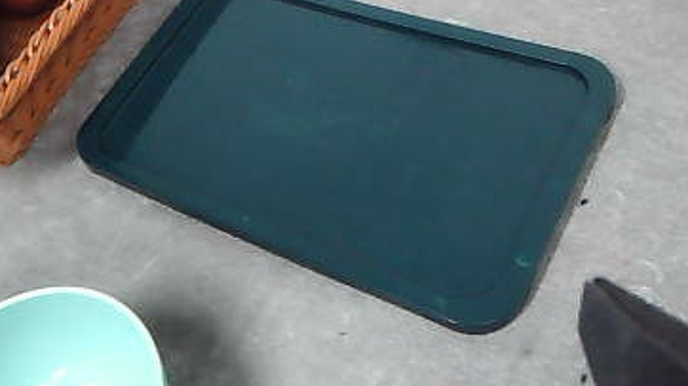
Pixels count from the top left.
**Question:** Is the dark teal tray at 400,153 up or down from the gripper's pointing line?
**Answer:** Down

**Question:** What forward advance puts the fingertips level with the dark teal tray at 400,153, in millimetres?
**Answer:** 301 mm

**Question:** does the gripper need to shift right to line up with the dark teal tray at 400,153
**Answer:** Yes

